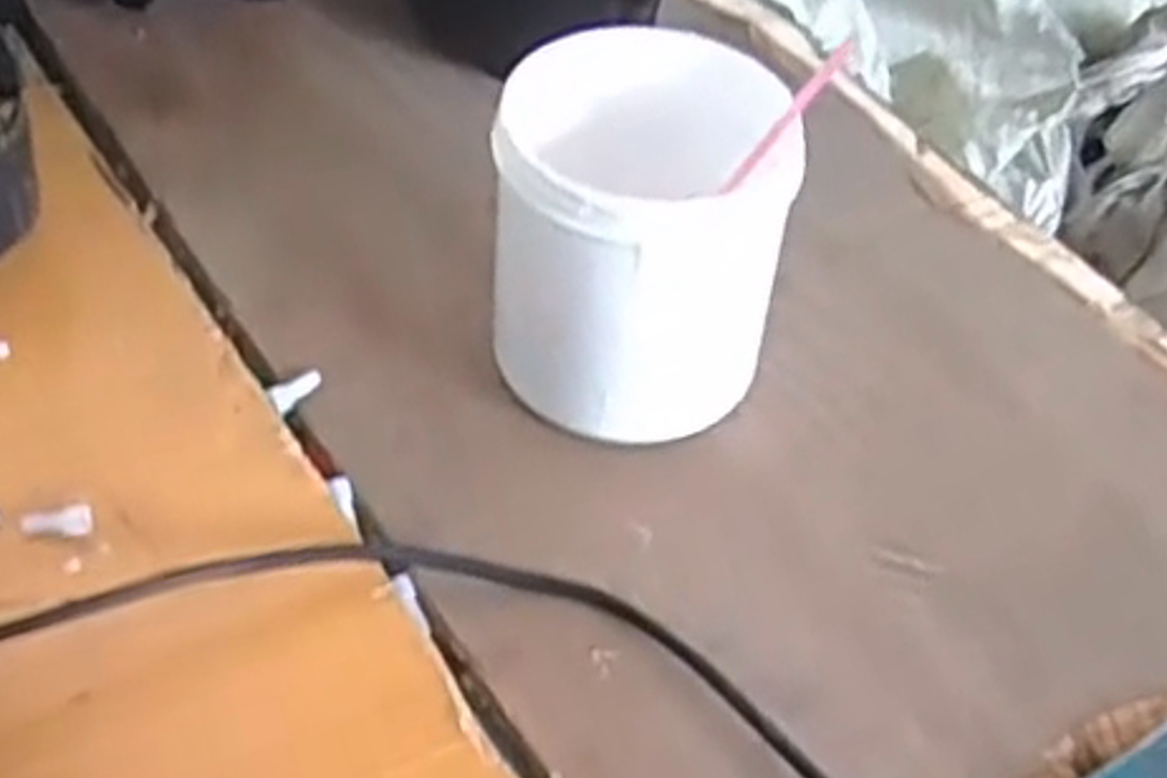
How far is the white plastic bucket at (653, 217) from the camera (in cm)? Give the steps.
Opposite edges: (648, 27), (648, 446)
True span ~ 13.7 cm
Span in the image = 446 - 27 = 419 px
Focal length ~ 1520 px
Distance from the camera = focal length * true span / span in the image = 1520 * 13.7 / 419 = 49.7 cm
